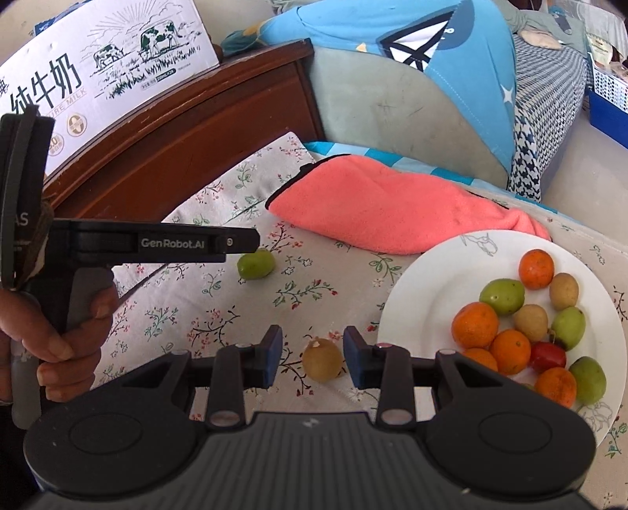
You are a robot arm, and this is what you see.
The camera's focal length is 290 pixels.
the depth at point (x=122, y=178)?
(a) 68.7 cm
(b) 31.1 cm
(c) 46.2 cm
Answer:
b
Could you estimate how far the floral cloth near (x=220, y=298) is from the camera?
(a) 9.3 cm
(b) 16.1 cm
(c) 27.9 cm
(d) 5.3 cm
Answer:
c
Which of the milk carton box near (x=98, y=67) and point (x=430, y=410) is the camera farther from?
(a) the milk carton box near (x=98, y=67)
(b) point (x=430, y=410)
Answer:
a
please estimate depth for the brown fruit near (x=322, y=361)
(a) 18.3 cm
(b) 5.4 cm
(c) 12.2 cm
(d) 8.2 cm
Answer:
a
Depth of the white plate near (x=432, y=283) from the viewer?
(a) 21.4 cm
(b) 45.4 cm
Answer:
a
between point (x=308, y=112) and point (x=404, y=66) which is further from camera
(a) point (x=404, y=66)
(b) point (x=308, y=112)
Answer:
b
Find the distance between point (x=120, y=339) and the camera.
(a) 41.0 cm
(b) 19.6 cm
(c) 28.3 cm
(d) 13.5 cm
Answer:
c
